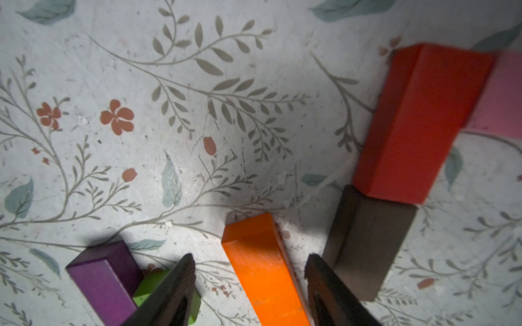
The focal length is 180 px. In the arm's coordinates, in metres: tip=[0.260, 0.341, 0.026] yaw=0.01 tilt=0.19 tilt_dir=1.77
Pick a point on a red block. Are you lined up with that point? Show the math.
Red block: at (418, 124)
Going straight down, the gripper lands at: (254, 258)
Gap right in the image ~ 0.067 m
Gap up in the image ~ 0.068 m
Image right, in the arm's axes = (cos(yaw), sin(yaw)) = (cos(0.01), sin(0.01)) = (1.000, 0.010)
Image up, in the arm's axes = (-sin(yaw), cos(yaw)) = (-0.010, 1.000)
Move = gap right * image right + gap up * image up = 0.067 * (1.000, 0.010) + 0.068 * (-0.010, 1.000) = (0.066, 0.069) m
Target = tip + move = (0.260, 0.341) + (0.066, 0.069) = (0.326, 0.410) m
Length of the move = sqrt(0.066**2 + 0.069**2) = 0.095 m
Lined up (within 0.02 m)? 0.095 >= 0.02, so no
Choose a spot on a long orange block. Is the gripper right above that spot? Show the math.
Long orange block: at (263, 270)
Going straight down, the gripper lands at: (254, 258)
Gap right in the image ~ 0.005 m
Gap up in the image ~ -0.008 m
Image right, in the arm's axes = (cos(yaw), sin(yaw)) = (cos(0.01), sin(0.01)) = (1.000, 0.010)
Image up, in the arm's axes = (-sin(yaw), cos(yaw)) = (-0.010, 1.000)
Move = gap right * image right + gap up * image up = 0.005 * (1.000, 0.010) + (-0.008) * (-0.010, 1.000) = (0.005, -0.008) m
Target = tip + move = (0.260, 0.341) + (0.005, -0.008) = (0.265, 0.333) m
Length of the move = sqrt(0.005**2 + (-0.008)**2) = 0.009 m
Lined up (within 0.02 m)? 0.009 < 0.02, so yes
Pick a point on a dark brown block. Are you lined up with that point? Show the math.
Dark brown block: at (367, 242)
Going straight down, the gripper lands at: (254, 258)
Gap right in the image ~ 0.057 m
Gap up in the image ~ 0.012 m
Image right, in the arm's axes = (cos(yaw), sin(yaw)) = (cos(0.01), sin(0.01)) = (1.000, 0.010)
Image up, in the arm's axes = (-sin(yaw), cos(yaw)) = (-0.010, 1.000)
Move = gap right * image right + gap up * image up = 0.057 * (1.000, 0.010) + 0.012 * (-0.010, 1.000) = (0.057, 0.013) m
Target = tip + move = (0.260, 0.341) + (0.057, 0.013) = (0.317, 0.354) m
Length of the move = sqrt(0.057**2 + 0.013**2) = 0.058 m
Lined up (within 0.02 m)? 0.058 >= 0.02, so no
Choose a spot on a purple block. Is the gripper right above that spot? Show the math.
Purple block: at (103, 279)
Going straight down, the gripper lands at: (254, 258)
Gap right in the image ~ -0.088 m
Gap up in the image ~ -0.018 m
Image right, in the arm's axes = (cos(yaw), sin(yaw)) = (cos(0.01), sin(0.01)) = (1.000, 0.010)
Image up, in the arm's axes = (-sin(yaw), cos(yaw)) = (-0.010, 1.000)
Move = gap right * image right + gap up * image up = -0.088 * (1.000, 0.010) + (-0.018) * (-0.010, 1.000) = (-0.088, -0.019) m
Target = tip + move = (0.260, 0.341) + (-0.088, -0.019) = (0.172, 0.322) m
Length of the move = sqrt((-0.088)**2 + (-0.019)**2) = 0.090 m
Lined up (within 0.02 m)? 0.090 >= 0.02, so no
